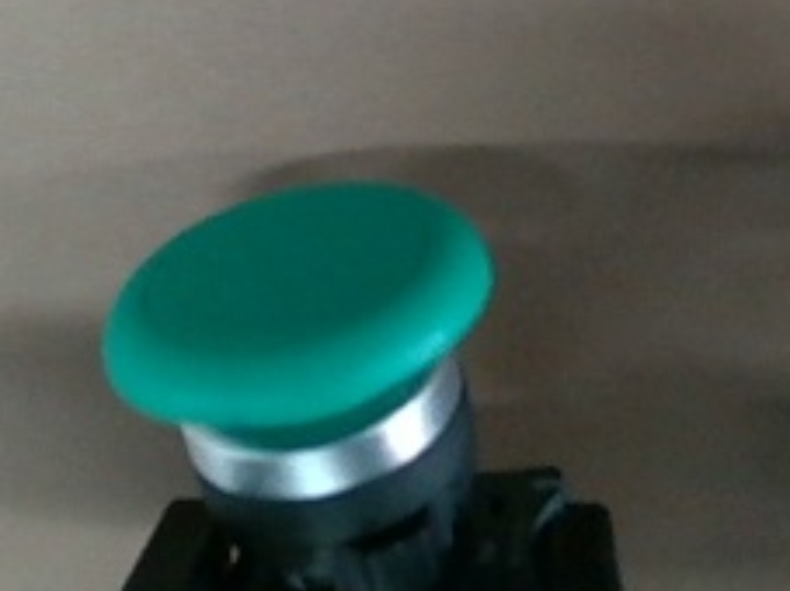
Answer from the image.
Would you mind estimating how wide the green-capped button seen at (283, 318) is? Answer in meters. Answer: 0.036 m
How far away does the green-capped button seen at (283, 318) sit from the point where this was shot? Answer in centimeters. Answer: 12.8 cm
